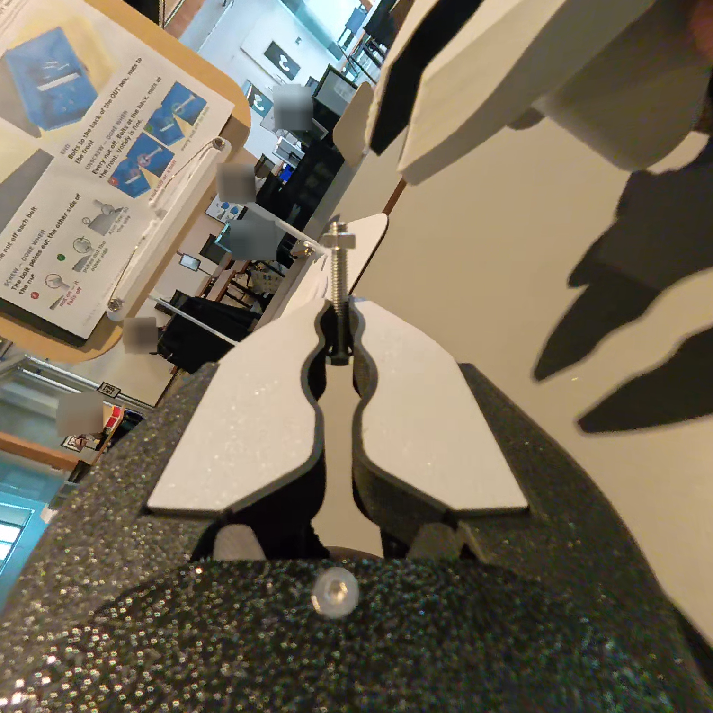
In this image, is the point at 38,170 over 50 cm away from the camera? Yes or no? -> no
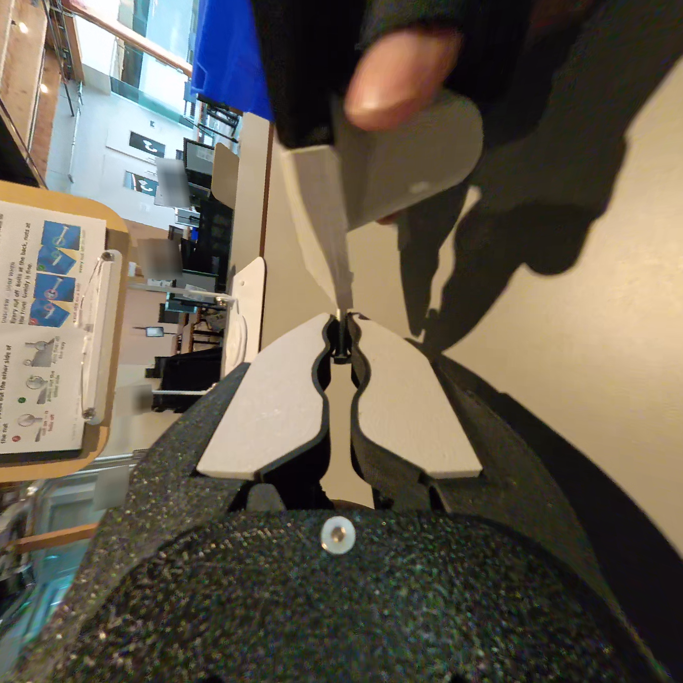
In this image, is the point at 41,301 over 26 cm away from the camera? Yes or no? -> yes
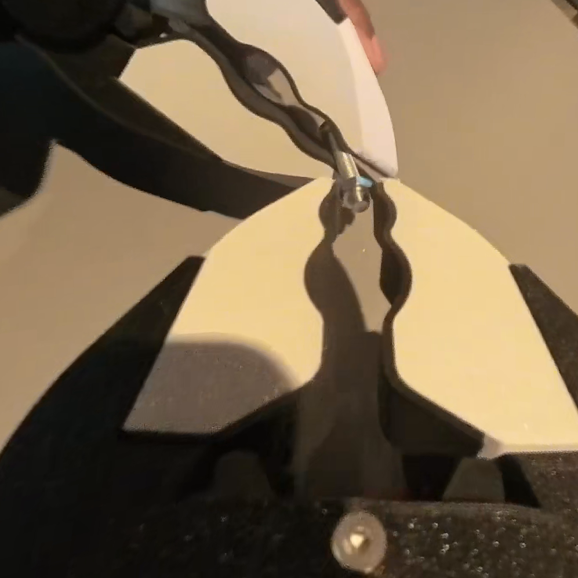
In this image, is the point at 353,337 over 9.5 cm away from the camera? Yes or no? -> yes
